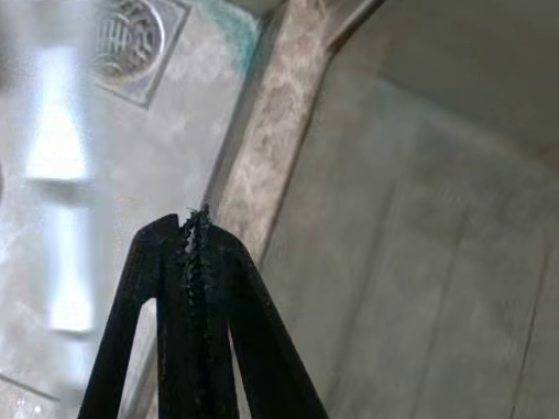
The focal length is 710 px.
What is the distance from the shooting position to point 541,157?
2.220 feet

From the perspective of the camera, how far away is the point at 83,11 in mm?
578

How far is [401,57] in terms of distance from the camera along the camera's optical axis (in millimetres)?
621

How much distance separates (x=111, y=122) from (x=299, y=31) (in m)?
0.165

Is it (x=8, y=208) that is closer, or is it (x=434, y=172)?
(x=8, y=208)

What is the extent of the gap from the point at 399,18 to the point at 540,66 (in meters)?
0.107

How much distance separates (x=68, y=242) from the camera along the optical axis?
20.03 inches

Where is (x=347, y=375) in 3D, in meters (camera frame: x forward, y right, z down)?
(0.551, 0.049, 0.126)

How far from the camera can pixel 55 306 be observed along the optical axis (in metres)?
0.490

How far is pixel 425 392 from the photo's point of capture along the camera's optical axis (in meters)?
0.573

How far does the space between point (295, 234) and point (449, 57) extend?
0.183 m

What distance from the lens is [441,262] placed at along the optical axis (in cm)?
61.9

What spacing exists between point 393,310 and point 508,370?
10.6 cm

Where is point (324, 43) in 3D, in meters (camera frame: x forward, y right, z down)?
(0.601, 0.031, -0.130)

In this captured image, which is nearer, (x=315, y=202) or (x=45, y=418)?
(x=45, y=418)

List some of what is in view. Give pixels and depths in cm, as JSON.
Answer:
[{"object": "blurred brush handle", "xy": [57, 100], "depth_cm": 54.2}, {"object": "floor drain", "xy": [131, 34], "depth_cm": 58.9}]

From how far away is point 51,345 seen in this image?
479 mm
